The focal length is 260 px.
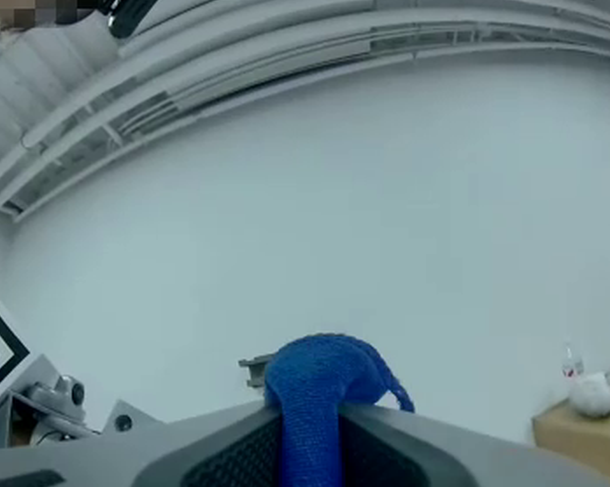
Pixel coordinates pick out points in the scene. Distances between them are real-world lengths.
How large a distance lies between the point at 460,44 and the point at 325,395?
2.116 m

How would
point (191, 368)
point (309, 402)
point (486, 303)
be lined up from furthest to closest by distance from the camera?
point (191, 368) → point (486, 303) → point (309, 402)

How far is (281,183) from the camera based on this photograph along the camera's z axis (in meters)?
1.219

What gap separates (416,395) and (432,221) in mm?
653

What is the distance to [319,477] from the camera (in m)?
0.073

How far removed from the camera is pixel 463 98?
129.9 centimetres

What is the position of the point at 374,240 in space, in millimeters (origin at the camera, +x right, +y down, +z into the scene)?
(266, -13, 1001)

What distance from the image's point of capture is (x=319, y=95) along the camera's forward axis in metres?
1.487

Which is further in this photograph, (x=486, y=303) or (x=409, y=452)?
(x=486, y=303)

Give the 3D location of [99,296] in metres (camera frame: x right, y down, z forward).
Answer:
(-1.065, 0.251, 1.159)

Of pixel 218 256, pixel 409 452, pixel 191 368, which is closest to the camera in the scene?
pixel 409 452

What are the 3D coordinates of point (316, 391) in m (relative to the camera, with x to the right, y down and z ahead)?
(0.004, 0.057, 0.092)

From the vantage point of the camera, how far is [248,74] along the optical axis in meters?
1.459

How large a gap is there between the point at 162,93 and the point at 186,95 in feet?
0.514

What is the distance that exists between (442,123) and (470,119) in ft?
0.556

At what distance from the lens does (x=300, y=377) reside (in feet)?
0.314

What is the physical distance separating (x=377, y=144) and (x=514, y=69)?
1.329m

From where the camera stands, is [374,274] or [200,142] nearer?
[374,274]

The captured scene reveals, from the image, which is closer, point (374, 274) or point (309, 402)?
point (309, 402)

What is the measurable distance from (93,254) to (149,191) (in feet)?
1.596

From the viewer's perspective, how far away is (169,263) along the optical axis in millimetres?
1147

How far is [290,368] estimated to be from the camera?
0.324ft

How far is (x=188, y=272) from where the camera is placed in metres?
1.101
